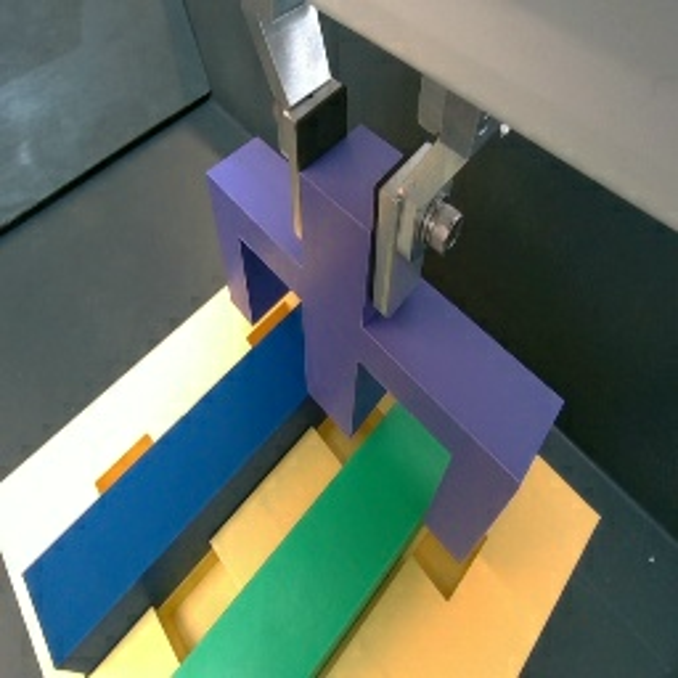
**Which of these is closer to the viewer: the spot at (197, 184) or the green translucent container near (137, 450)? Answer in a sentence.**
No green translucent container in view, so I can't say.

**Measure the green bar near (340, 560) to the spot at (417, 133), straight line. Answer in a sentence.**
The spot at (417, 133) lies at a distance from the green bar near (340, 560) of about 218 millimetres.

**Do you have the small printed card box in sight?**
no

